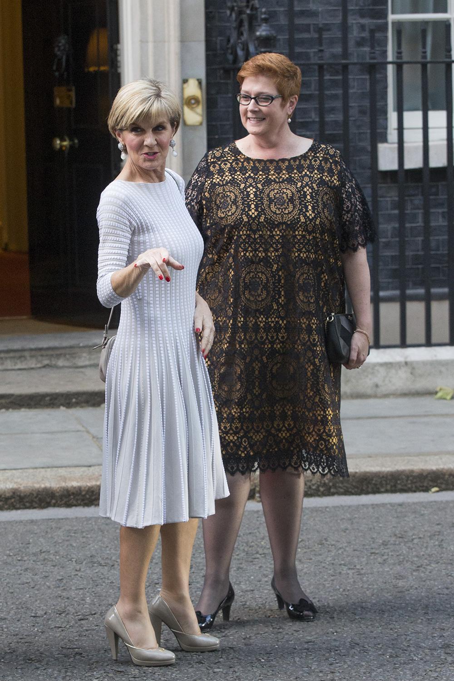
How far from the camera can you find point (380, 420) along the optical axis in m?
12.0

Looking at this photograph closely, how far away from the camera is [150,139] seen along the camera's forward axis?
575 cm

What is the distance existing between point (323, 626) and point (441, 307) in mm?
8723

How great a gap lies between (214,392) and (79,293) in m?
8.42

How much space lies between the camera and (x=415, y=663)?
608 cm

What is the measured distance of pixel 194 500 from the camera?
19.7 ft

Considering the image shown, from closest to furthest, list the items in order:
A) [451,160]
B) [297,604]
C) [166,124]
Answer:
1. [166,124]
2. [297,604]
3. [451,160]

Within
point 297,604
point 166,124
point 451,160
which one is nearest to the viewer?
point 166,124

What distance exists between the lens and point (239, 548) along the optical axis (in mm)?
8327

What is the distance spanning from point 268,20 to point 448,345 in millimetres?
2625

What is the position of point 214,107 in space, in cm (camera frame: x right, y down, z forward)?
(-8, -161, 1412)

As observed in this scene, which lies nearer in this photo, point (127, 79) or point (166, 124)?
point (166, 124)

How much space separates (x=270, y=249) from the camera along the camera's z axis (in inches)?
266

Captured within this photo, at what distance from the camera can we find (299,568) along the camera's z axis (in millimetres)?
7822

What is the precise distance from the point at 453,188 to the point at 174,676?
7.80 m

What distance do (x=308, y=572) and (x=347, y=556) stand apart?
1.29 ft

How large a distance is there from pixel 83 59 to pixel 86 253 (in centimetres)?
142

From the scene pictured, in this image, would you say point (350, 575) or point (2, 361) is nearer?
point (350, 575)

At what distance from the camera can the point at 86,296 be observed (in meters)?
15.2

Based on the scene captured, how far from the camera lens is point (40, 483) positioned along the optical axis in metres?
9.57

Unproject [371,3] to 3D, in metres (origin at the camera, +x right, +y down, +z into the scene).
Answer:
(1.05, -2.45, 14.84)

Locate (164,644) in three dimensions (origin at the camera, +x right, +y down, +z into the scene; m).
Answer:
(-0.20, 0.96, 6.44)
